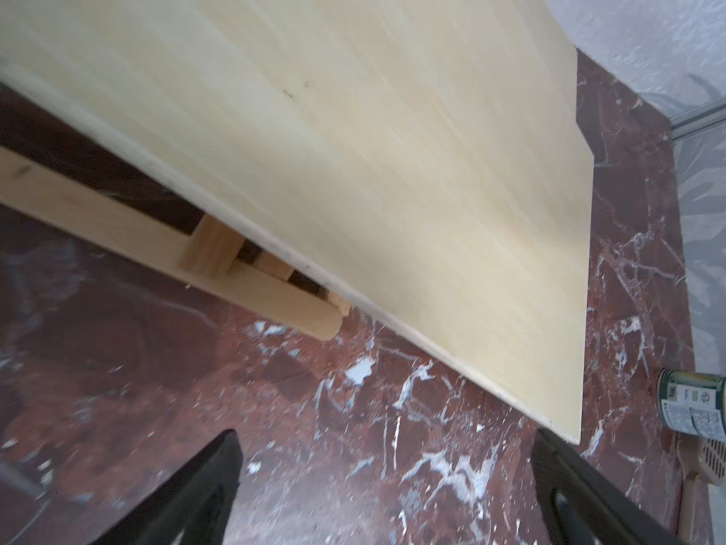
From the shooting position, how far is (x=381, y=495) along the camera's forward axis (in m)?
0.206

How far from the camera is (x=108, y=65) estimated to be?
95 mm

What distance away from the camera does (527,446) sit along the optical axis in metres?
0.266

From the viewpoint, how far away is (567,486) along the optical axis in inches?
2.87

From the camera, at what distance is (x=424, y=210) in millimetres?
161

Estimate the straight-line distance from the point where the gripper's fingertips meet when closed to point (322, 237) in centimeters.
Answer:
7.4

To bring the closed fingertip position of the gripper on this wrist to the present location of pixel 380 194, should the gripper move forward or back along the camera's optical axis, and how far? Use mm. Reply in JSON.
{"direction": "forward", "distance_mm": 50}

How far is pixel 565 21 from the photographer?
37.3 cm

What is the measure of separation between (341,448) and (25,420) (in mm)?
151

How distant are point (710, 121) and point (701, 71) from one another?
108 millimetres

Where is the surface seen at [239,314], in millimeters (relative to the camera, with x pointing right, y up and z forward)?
(-70, -23, 183)

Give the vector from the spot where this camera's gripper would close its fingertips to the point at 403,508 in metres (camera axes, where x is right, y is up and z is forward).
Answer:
(0.021, -0.104, 0.116)

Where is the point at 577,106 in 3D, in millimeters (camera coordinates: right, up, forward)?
(270, 195, 361)

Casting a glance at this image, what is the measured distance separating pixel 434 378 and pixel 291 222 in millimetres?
170

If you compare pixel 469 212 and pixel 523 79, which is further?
pixel 523 79

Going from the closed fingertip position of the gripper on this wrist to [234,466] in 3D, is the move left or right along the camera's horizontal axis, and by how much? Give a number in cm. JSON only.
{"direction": "left", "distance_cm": 4.6}

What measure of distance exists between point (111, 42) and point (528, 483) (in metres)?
0.367

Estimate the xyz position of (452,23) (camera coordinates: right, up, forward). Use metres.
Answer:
(0.061, 0.158, 0.202)

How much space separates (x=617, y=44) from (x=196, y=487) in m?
0.616

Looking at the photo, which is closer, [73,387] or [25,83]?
[25,83]

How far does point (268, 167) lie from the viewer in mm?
117

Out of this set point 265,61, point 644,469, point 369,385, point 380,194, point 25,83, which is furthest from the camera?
point 644,469

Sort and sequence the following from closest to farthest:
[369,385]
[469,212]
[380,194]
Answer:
[380,194] → [469,212] → [369,385]

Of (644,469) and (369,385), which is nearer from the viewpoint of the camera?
(369,385)

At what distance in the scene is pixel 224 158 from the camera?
0.109 metres

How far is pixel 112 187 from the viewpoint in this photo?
0.166 m

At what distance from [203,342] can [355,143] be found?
128 millimetres
